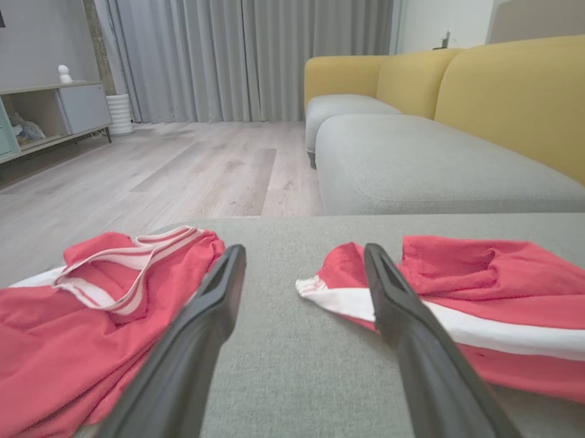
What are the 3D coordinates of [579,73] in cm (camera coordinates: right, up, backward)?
(74.5, 38.1, -72.0)

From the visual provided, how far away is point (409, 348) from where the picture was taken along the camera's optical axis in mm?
71

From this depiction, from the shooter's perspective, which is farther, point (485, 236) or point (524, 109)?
point (524, 109)

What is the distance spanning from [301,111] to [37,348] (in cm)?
372.3

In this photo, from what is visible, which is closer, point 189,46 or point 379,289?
point 379,289

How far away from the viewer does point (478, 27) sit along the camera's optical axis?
1667 mm

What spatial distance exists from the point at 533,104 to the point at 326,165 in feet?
2.194

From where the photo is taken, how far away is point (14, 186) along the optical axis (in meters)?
1.758

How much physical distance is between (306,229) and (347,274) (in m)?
0.155

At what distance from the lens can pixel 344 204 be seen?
721mm

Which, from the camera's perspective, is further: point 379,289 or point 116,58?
point 116,58

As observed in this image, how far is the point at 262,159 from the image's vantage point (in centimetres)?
215.3

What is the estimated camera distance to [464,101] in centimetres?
127.7

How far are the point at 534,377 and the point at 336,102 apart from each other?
6.952 feet

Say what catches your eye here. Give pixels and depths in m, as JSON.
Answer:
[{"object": "yellow sofa", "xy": [555, 109], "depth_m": 0.789}]

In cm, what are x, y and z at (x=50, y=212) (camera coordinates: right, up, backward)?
(-114.1, 3.3, -141.5)

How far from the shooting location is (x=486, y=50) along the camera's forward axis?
46.20 inches

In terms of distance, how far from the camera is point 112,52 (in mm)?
3307
